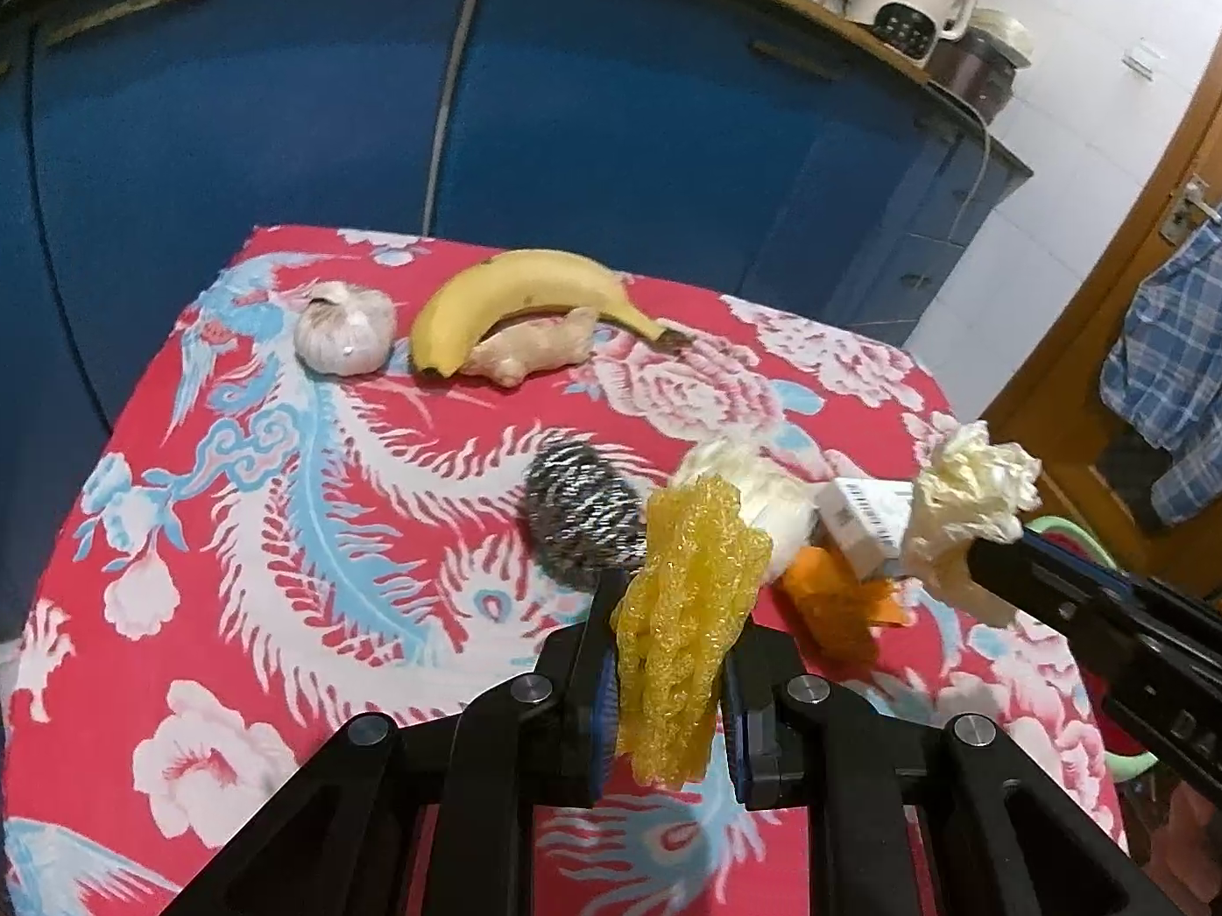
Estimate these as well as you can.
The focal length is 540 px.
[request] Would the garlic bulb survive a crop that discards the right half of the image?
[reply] yes
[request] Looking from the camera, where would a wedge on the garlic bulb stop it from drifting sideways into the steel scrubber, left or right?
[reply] right
